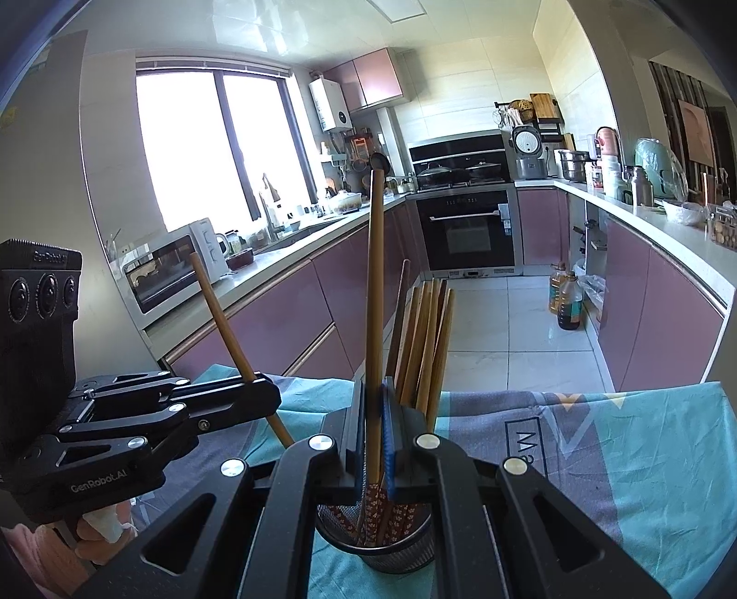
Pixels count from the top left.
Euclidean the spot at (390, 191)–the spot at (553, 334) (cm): 188
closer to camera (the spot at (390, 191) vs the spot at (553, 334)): spot at (553, 334)
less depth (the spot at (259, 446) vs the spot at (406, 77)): spot at (259, 446)
